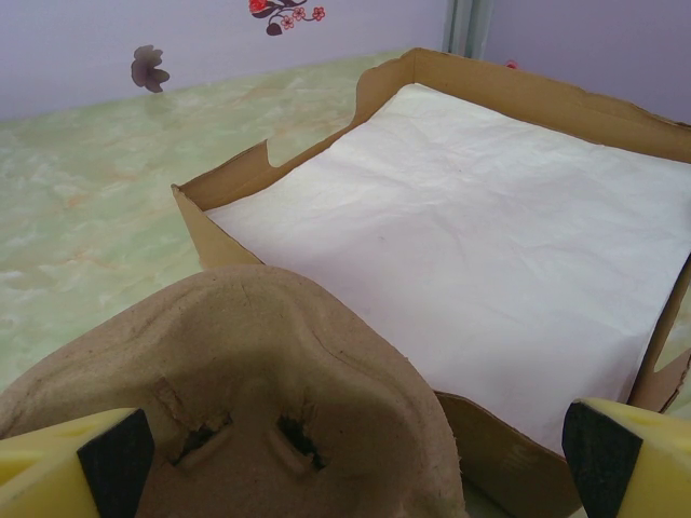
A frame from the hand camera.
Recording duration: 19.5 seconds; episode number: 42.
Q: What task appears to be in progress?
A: The gripper appears to be handling or approaching a brown moulded pulp item beside a lined cardboard box, although the exact goal is unclear.
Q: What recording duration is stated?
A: 19.5 seconds
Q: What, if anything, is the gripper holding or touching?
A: The gripper's fingers are spread apart with a brown moulded pulp item near them, but a firm grasp is not evident.
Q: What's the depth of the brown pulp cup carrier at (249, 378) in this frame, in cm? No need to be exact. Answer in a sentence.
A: In camera coordinates, the brown pulp cup carrier at (249, 378) has a depth of 13 cm.
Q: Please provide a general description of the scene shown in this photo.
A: A shallow brown cardboard box lined with a white sheet rests on a pale green, marble-patterned surface, with a brown moulded pulp item in the foreground. Two yellow gripper fingers with dark pads appear at the lower edges. Behind the surface is a pale wall decorated with floral motifs.
